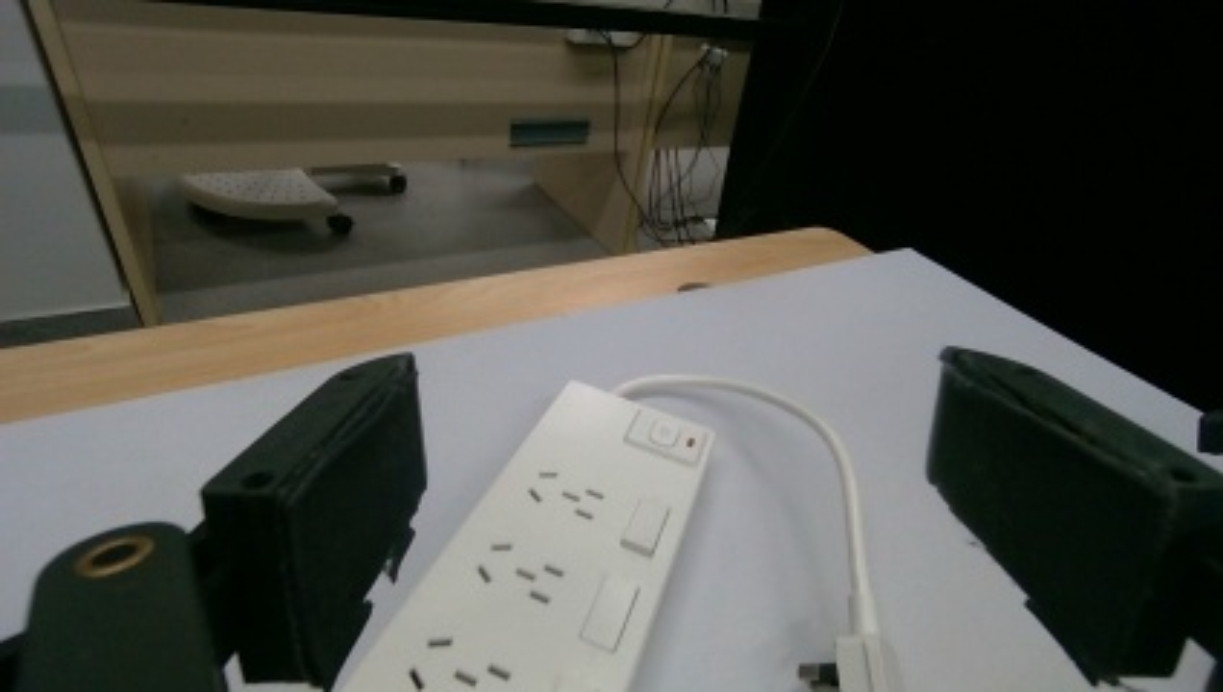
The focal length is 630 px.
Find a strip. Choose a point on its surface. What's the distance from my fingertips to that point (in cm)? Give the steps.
Where the fingertips would meet: at (665, 387), depth ≈ 11.4 cm
Strip: at (563, 563), depth ≈ 24.8 cm
Ahead = object depth - fingertip depth = 24.8 - 11.4 = 13.4 cm
Right of the fingertips ≈ -2.9 cm
Down from the fingertips ≈ 7.9 cm
Straight-line distance = √(ahead² + right² + down²) = √(13.4² + (-2.9)² + 7.9²) = 15.8 cm
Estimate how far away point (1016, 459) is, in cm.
8.0
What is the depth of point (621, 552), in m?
0.257
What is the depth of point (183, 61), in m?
1.098
